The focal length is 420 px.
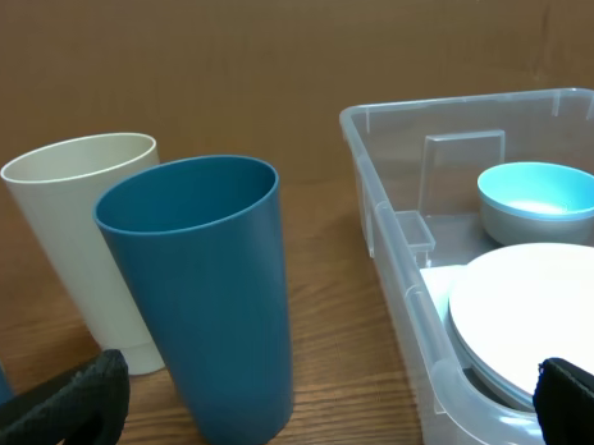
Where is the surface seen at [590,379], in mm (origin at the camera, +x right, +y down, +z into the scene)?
(57, 31, 75)

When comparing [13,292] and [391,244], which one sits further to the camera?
[13,292]

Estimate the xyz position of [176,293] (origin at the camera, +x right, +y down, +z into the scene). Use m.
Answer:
(-0.053, 0.032, 0.192)

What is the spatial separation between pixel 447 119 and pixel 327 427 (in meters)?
0.329

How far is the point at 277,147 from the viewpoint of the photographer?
23.71 inches

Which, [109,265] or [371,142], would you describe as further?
[371,142]

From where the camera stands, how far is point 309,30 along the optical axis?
530 millimetres

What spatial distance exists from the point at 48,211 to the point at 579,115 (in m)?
0.490

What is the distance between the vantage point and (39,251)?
1.729ft

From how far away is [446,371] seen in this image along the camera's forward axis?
0.451 ft

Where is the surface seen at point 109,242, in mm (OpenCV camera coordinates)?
(-82, 9, 190)

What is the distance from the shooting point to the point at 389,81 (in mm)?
563

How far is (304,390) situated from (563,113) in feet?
1.302

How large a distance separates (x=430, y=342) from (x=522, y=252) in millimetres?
241

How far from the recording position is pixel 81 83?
557 millimetres

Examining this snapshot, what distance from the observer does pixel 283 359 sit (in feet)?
0.809

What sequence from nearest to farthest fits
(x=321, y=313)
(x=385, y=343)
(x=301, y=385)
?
1. (x=301, y=385)
2. (x=385, y=343)
3. (x=321, y=313)

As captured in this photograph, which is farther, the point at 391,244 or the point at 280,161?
the point at 280,161

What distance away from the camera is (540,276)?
326 mm

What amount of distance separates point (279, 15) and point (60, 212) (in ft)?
1.272

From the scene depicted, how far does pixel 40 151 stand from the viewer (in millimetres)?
296

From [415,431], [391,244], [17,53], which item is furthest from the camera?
[17,53]

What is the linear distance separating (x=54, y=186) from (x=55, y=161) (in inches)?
2.92
